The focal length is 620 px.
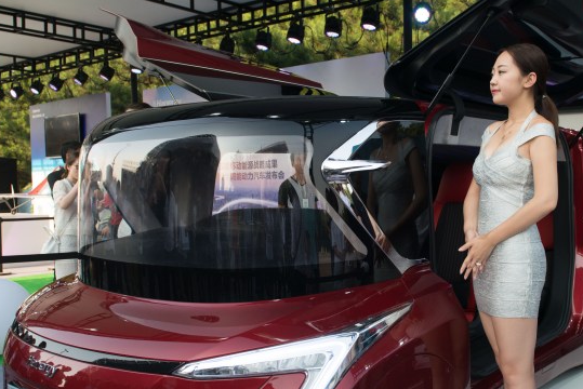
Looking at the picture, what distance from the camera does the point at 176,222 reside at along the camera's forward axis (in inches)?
72.3

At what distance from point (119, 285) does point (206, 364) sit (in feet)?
1.86

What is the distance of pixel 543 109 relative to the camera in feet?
6.57

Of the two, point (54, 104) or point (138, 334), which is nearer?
point (138, 334)

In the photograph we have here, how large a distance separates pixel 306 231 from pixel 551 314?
4.74 ft

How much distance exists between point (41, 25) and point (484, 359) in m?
13.2

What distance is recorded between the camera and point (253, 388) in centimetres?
152

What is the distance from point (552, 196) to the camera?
1.83m

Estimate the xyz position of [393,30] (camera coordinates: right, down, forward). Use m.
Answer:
(2.67, -4.27, 16.18)

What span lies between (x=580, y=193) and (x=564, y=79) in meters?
0.58

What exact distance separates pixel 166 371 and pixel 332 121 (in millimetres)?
844

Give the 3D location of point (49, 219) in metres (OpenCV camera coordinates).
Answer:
(-4.04, 0.45, 10.83)

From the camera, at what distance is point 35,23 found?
1322cm

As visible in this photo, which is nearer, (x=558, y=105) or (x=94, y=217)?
(x=94, y=217)

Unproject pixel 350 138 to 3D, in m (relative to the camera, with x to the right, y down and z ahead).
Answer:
(0.18, -0.17, 1.85)

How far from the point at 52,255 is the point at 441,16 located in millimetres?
12840

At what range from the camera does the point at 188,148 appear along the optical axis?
1.84 meters

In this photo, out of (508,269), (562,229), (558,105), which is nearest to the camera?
(508,269)

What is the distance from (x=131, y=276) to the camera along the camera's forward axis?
1.95m

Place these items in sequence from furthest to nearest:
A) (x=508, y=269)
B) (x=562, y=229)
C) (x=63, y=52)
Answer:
(x=63, y=52) → (x=562, y=229) → (x=508, y=269)

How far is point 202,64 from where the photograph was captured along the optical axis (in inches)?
110

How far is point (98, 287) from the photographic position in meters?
2.09

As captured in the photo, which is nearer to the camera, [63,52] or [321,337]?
[321,337]
